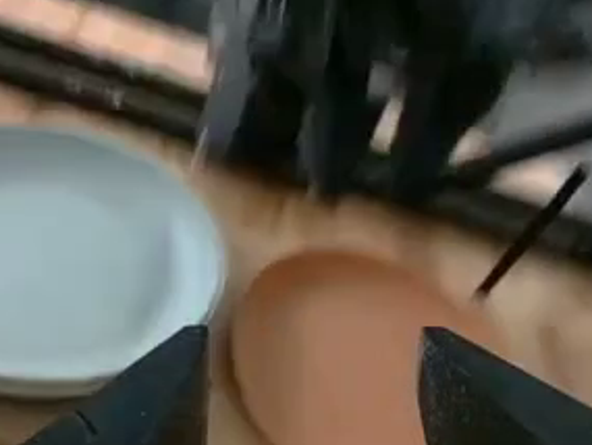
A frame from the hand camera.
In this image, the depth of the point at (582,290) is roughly 66.4 centimetres.
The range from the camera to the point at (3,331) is 33.1 centimetres.
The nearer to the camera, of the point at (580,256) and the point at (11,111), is the point at (11,111).
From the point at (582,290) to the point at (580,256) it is 4.1 centimetres.
